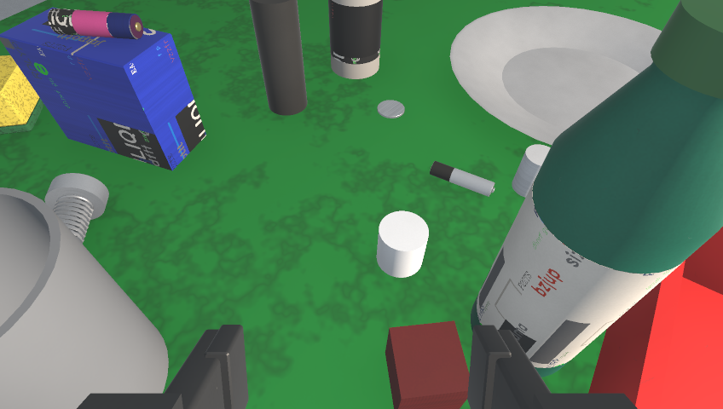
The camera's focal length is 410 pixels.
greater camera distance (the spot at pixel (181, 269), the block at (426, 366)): The spot at pixel (181, 269)
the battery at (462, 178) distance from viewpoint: 11.0 inches
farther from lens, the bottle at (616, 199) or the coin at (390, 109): The coin
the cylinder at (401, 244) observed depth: 8.7 inches
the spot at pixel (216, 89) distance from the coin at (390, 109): 6.1 inches
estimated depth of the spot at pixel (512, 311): 6.9 inches
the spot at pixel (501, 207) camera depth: 10.9 inches
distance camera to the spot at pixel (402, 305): 9.0 inches
